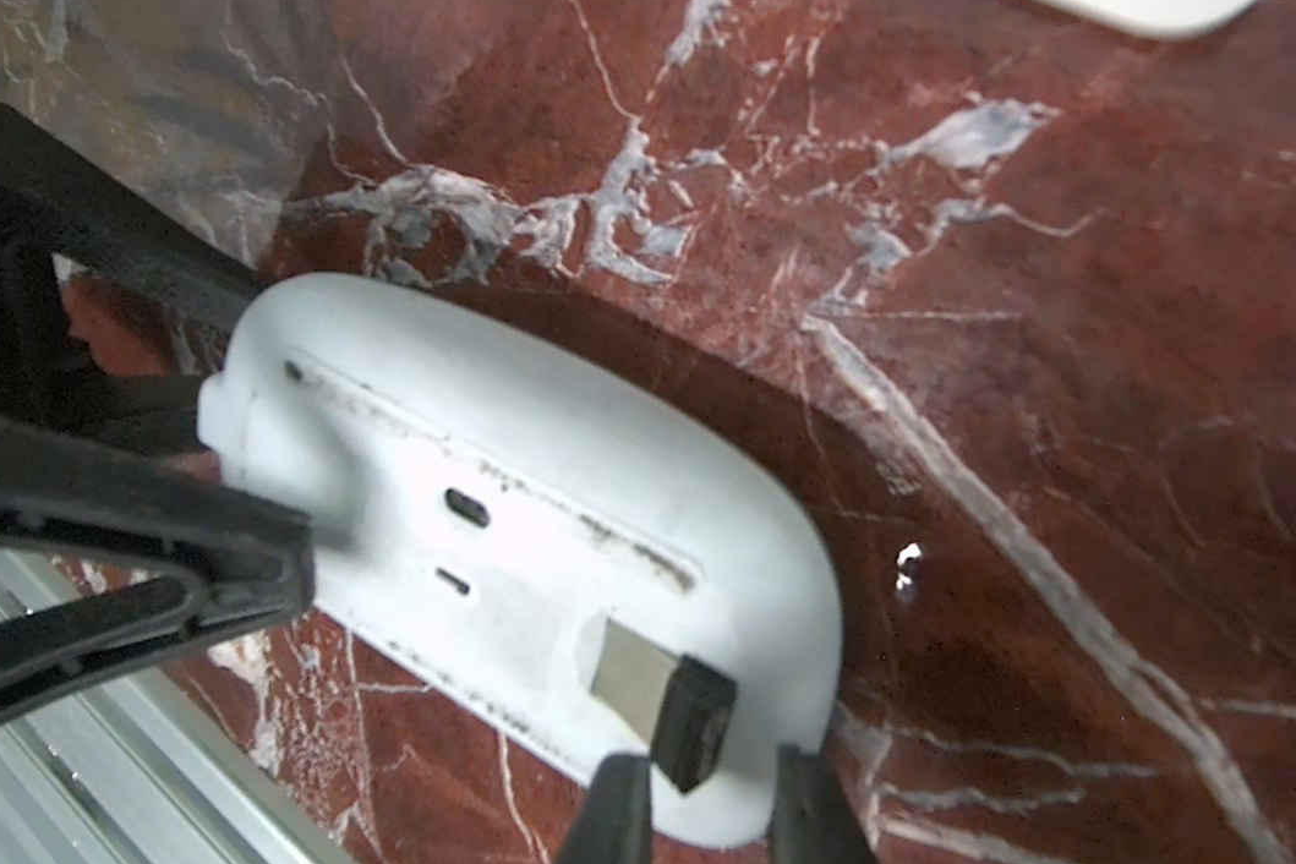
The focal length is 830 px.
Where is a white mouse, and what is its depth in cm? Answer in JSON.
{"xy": [528, 508], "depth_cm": 11.2}
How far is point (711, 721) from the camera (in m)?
0.101
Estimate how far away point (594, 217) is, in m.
0.135
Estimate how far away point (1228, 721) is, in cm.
10.0
